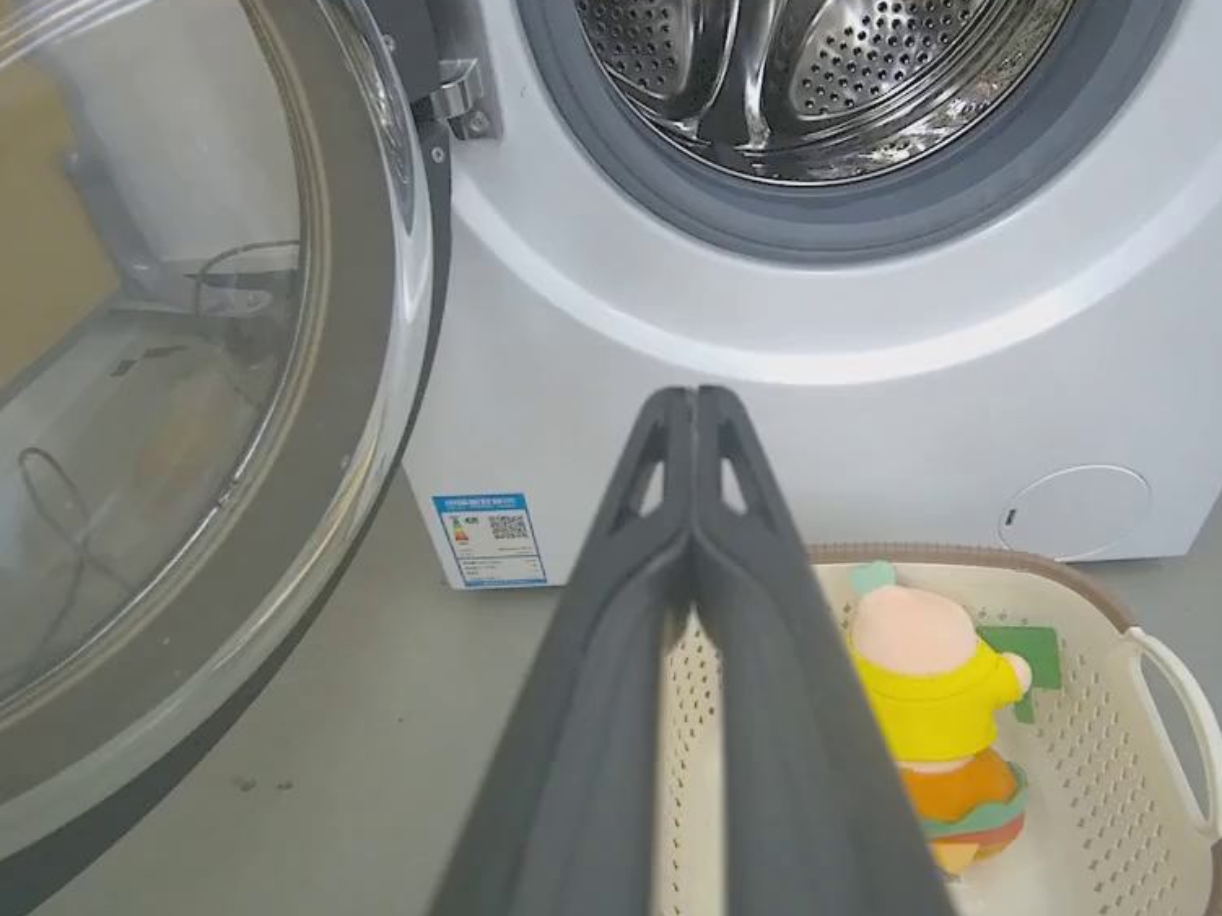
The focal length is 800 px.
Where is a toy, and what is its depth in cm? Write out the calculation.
Pixel: (944, 679)
Endpoints: (910, 587), (1014, 838)
Size in the image = sqrt((1014 - 910)^2 + (838 - 587)^2) = 272 px
Actual size ≈ 15.5 cm
Distance from the camera = focal length * actual size / size in the image = 800 * 15.5 / 272 = 45.6 cm
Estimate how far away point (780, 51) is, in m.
0.773
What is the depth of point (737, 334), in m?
0.518
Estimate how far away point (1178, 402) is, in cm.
53.5
